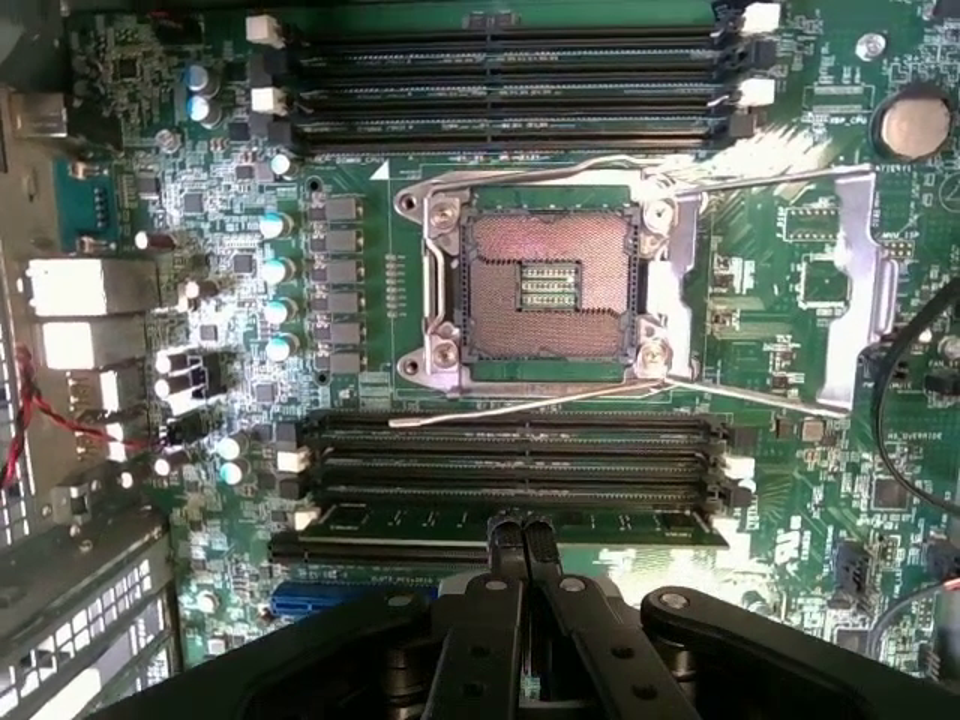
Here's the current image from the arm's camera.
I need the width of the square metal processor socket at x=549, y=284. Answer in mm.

About 55 mm.

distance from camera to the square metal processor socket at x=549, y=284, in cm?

That's 19.8 cm.

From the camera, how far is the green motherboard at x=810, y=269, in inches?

7.6 in from the camera.

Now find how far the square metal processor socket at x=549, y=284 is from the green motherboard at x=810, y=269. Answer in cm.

Roughly 8.6 cm in a straight line.

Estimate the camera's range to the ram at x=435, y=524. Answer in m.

Its depth is about 0.196 m.

